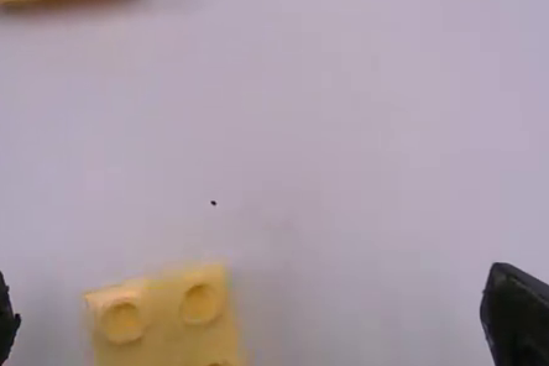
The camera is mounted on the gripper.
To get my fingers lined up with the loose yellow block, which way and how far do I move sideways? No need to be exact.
16 millimetres to the left
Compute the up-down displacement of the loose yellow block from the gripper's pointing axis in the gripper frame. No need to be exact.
16 millimetres down
